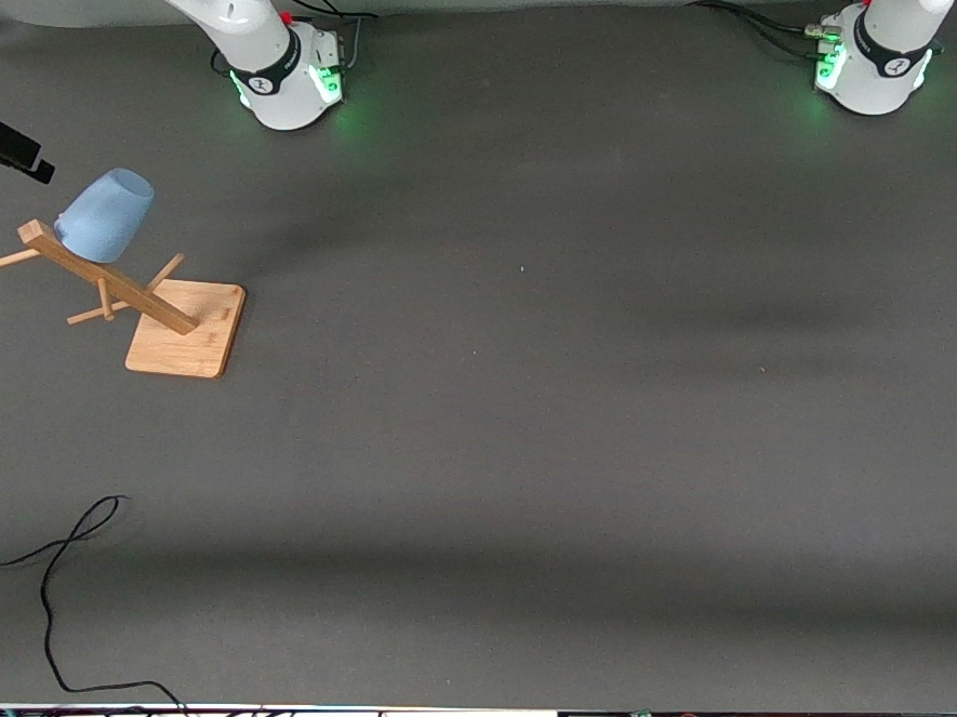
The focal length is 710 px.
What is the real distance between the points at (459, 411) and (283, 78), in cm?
63.0
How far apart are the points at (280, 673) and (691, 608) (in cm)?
56.5
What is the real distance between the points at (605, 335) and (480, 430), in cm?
24.2
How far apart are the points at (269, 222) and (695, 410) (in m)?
0.779
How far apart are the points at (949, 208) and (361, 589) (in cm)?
109.0
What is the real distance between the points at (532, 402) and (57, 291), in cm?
82.3
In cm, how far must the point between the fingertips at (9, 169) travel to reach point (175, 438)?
47.0
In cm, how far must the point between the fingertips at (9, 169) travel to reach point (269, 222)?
47.0
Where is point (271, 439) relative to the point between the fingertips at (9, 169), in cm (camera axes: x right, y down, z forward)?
14.5, 33.6, 32.1
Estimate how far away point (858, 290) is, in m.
1.113
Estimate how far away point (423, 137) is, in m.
1.248
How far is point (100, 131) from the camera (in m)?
1.289
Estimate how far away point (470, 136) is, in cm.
124.3
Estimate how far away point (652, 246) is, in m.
1.159
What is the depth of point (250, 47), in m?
1.091
